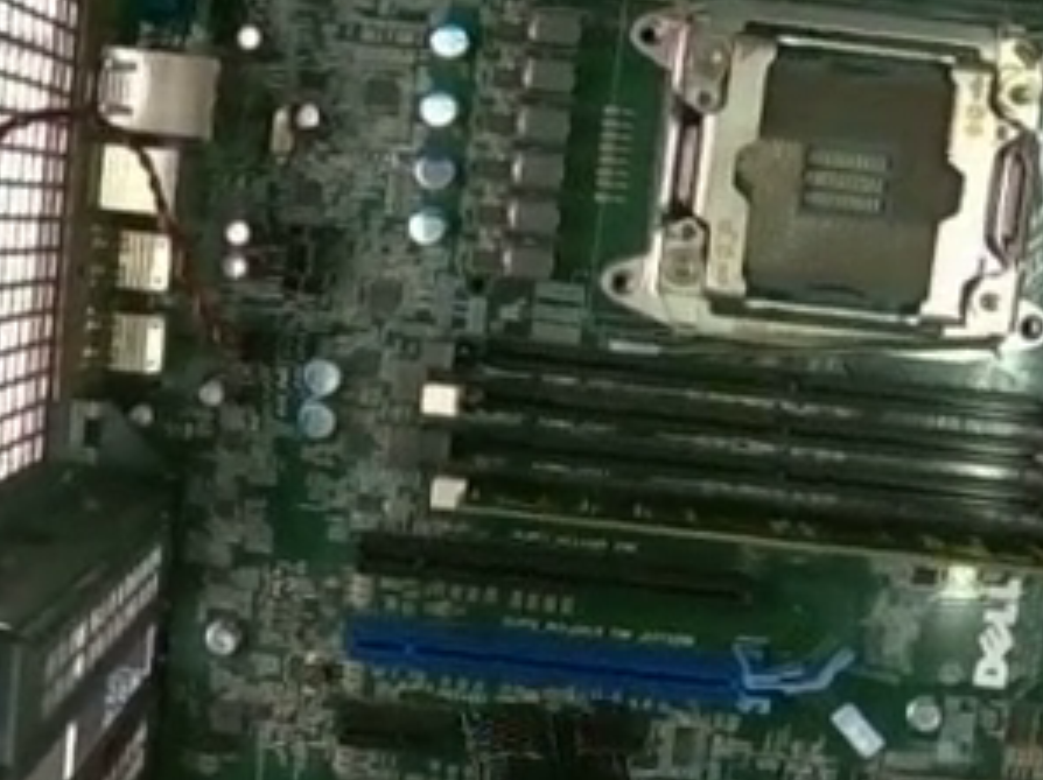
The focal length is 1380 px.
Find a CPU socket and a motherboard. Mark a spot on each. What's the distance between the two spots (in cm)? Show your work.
CPU socket: at (848, 180), depth: about 31.2 cm
Motherboard: at (733, 253), depth: about 31.1 cm
Offset across the image: about 3.1 cm
Depth offset = 31.2 - 31.1 = 0.1 cm
Total distance = sqrt(offset across the image^2 + depth offset^2) = sqrt(3.1^2 + 0.1^2) = 3.1 cm
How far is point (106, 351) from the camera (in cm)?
30.4
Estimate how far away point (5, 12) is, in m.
0.236
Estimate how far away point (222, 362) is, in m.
0.319
